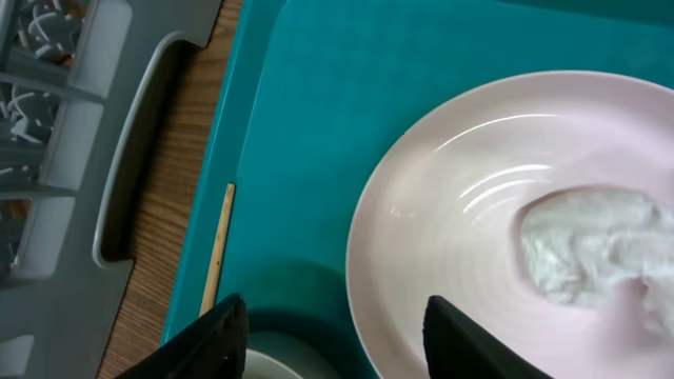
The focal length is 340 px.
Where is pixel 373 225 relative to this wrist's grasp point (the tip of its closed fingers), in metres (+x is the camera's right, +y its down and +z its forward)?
(0.021, -0.015, 0.086)

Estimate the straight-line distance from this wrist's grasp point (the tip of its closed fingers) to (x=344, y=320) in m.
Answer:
0.115

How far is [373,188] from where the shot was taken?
17.8 cm

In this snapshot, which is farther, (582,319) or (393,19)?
(393,19)

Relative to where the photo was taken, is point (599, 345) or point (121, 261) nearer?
point (599, 345)

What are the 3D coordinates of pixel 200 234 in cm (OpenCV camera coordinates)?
(-8.3, 2.9, 21.3)

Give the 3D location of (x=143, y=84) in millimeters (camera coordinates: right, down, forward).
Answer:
(-107, -58, 191)

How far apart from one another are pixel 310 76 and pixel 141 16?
0.093 m

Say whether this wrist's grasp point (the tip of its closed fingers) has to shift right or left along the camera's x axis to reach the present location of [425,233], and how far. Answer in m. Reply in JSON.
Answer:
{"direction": "right", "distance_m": 0.048}

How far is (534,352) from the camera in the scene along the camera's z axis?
0.167 m

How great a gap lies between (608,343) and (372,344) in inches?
4.34

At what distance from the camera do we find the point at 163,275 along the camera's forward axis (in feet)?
0.771

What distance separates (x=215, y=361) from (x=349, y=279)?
0.377ft

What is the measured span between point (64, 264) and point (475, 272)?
0.226 meters

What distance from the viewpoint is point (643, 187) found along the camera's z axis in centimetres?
15.4

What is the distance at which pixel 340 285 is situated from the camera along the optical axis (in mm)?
202

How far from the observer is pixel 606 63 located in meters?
0.164

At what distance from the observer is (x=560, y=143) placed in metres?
0.159

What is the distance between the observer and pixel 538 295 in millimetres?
168

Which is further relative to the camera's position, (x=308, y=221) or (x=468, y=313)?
(x=308, y=221)

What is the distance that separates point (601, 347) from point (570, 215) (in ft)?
0.207

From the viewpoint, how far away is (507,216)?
0.171 m

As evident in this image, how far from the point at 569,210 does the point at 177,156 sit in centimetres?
23.1

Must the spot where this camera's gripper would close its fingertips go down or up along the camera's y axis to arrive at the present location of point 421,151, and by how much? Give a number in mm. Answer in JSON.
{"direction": "up", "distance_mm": 53}

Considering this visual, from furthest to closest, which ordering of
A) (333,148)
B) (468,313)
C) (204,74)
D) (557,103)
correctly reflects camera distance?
(204,74) > (333,148) > (468,313) > (557,103)

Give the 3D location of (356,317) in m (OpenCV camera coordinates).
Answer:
(0.012, 0.069, 0.182)

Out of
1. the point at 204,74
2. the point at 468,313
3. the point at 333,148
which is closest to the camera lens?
the point at 468,313
